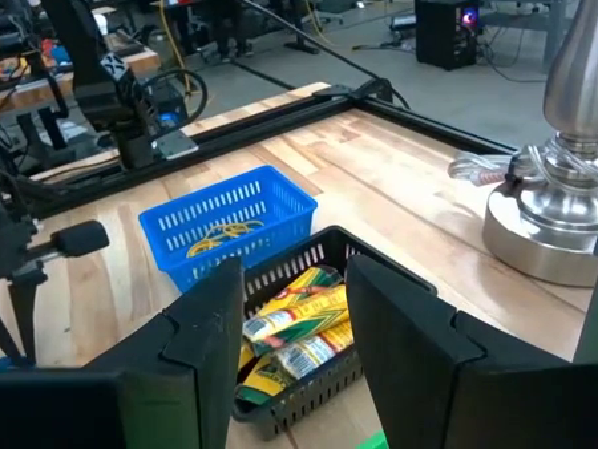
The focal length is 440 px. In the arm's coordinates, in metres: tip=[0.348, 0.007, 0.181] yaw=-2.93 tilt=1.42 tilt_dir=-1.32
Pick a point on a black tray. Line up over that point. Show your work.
Black tray: pixel (331, 245)
Spot straight below the gripper: below the picture
Error right in the picture ≈ 0.014 m
Error up in the picture ≈ 0.217 m
Picture right, in the arm's axes = (cos(yaw), sin(yaw)) = (cos(-2.93), sin(-2.93)) = (-0.978, -0.210)
Picture up, in the arm's axes = (-sin(yaw), cos(yaw)) = (0.210, -0.978)
Move = error right × picture right + error up × picture up = 0.014 × (-0.978, -0.210) + 0.217 × (0.210, -0.978) = (0.032, -0.215) m
Target = tip + move = (0.348, 0.007) + (0.032, -0.215) = (0.380, -0.208) m
Distance to move = √(0.032² + (-0.215)²) = 0.217 m
Already lined up (within 0.02 m)? 0.217 ≥ 0.02, so no
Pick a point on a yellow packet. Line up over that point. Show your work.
Yellow packet: pixel (269, 380)
Spot straight below the gripper: below the picture
Error right in the picture ≈ -0.047 m
Error up in the picture ≈ 0.110 m
Picture right, in the arm's axes = (cos(yaw), sin(yaw)) = (cos(-2.93), sin(-2.93)) = (-0.978, -0.210)
Picture up, in the arm's axes = (-sin(yaw), cos(yaw)) = (0.210, -0.978)
Move = error right × picture right + error up × picture up = -0.047 × (-0.978, -0.210) + 0.110 × (0.210, -0.978) = (0.069, -0.098) m
Target = tip + move = (0.348, 0.007) + (0.069, -0.098) = (0.417, -0.091) m
Distance to move = √(0.069² + (-0.098)²) = 0.120 m
Already lined up (within 0.02 m)? 0.120 ≥ 0.02, so no
